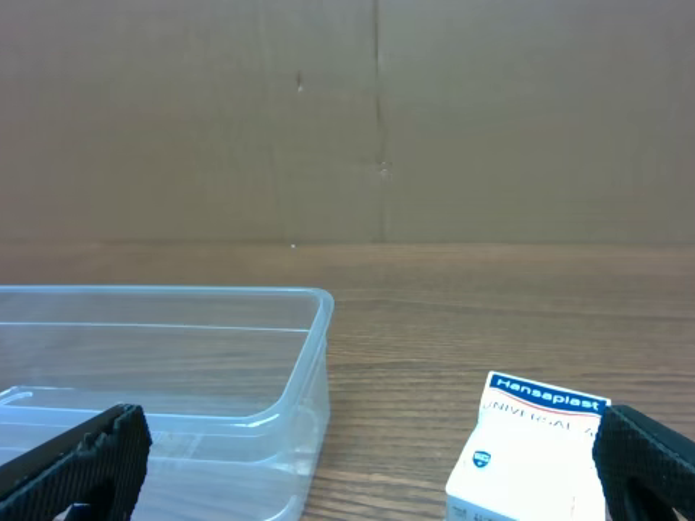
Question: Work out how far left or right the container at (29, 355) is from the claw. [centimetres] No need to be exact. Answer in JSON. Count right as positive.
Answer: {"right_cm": -28}

